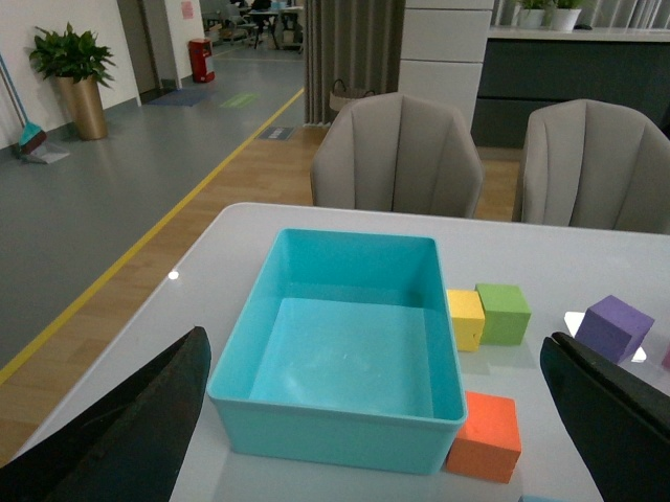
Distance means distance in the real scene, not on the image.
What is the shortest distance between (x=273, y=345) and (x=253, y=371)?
0.210 ft

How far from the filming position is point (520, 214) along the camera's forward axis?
3.399 feet

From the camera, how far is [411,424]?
0.368m

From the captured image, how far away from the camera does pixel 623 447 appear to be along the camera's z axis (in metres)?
0.076

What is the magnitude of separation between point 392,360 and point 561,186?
718 mm

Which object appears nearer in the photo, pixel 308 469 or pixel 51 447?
pixel 51 447

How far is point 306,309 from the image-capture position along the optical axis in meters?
0.644

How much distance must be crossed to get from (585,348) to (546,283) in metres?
0.689

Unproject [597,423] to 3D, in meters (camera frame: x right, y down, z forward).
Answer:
(0.052, 0.033, 0.082)

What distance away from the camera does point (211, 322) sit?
24.48 inches

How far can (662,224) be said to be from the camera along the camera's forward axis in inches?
38.16

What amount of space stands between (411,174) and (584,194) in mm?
426

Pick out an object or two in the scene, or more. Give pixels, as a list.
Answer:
- blue block (541, 501)
- turquoise bin (315, 424)

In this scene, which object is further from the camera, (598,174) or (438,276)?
(598,174)

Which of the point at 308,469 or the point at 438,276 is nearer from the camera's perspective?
the point at 308,469

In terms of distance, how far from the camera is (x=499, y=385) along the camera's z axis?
1.719 ft

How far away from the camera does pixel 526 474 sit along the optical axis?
42.7 centimetres

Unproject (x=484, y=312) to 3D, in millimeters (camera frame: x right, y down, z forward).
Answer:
(197, 73, 549)
